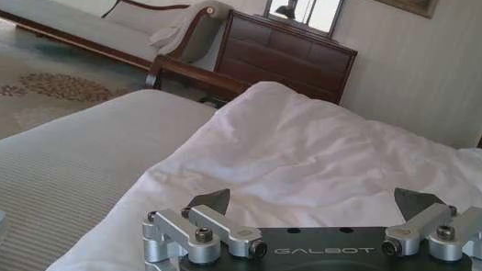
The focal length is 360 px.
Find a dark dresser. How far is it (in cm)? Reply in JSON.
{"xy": [262, 49], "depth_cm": 314.0}
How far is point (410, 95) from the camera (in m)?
3.660
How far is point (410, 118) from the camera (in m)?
3.708
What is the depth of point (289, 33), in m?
3.104
